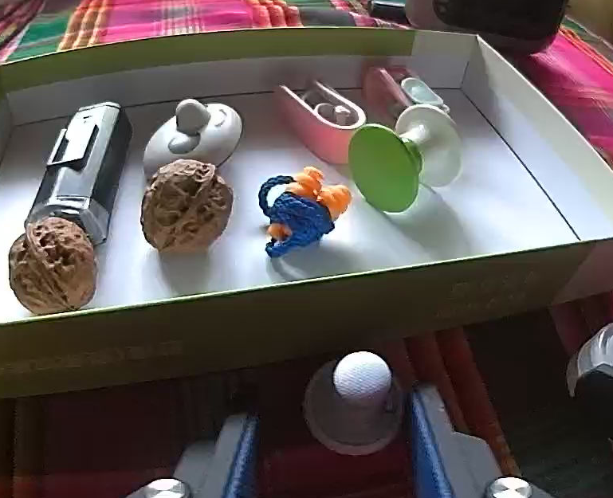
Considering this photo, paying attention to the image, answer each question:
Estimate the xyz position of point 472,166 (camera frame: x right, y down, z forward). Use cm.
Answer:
(7.3, -3.7, 20.7)

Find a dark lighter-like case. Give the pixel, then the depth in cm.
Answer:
[81, 177], 15.2 cm

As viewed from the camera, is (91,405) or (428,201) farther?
(428,201)

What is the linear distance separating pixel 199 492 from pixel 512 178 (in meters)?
0.185

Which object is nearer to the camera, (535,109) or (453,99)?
(535,109)

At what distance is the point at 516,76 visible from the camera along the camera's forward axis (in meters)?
0.208

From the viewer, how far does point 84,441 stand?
11.5cm

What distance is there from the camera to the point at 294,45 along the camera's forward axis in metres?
0.216

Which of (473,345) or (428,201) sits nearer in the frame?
(473,345)

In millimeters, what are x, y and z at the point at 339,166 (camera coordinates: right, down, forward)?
(13, -33, 196)

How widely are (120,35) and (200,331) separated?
243 millimetres

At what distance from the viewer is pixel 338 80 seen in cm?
23.4

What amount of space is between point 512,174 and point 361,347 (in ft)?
0.392

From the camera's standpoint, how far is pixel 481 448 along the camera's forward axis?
87 mm

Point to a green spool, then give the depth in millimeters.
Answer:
[400, 153], 161 millimeters

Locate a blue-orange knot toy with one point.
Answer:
(302, 205)

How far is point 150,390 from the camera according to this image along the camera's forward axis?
128 millimetres

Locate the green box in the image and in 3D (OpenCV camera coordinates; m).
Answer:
(177, 348), at (-0.033, 0.025, 0.119)

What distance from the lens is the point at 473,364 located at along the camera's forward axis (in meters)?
0.141

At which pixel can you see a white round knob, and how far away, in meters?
[361, 377], 0.104 meters

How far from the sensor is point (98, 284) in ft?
0.485

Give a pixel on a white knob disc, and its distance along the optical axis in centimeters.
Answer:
[192,124], 17.1 centimeters

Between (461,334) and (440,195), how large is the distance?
65 mm
